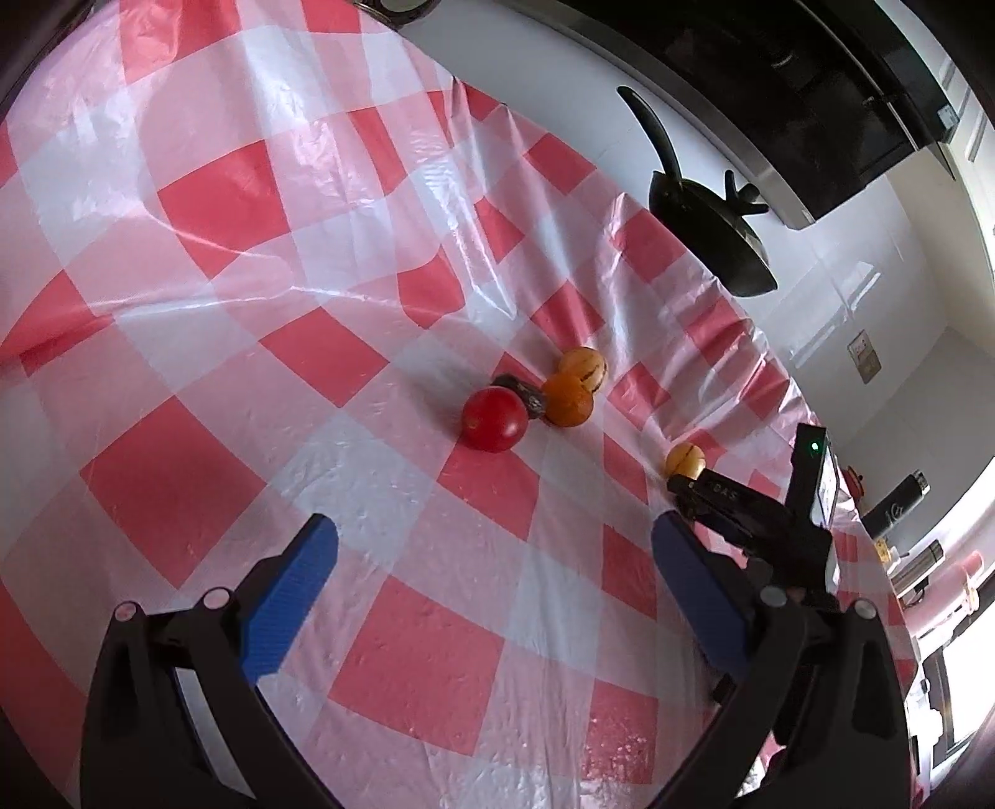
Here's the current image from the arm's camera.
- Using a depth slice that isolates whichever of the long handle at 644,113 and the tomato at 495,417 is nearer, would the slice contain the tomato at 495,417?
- yes
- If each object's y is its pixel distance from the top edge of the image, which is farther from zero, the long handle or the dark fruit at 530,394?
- the dark fruit
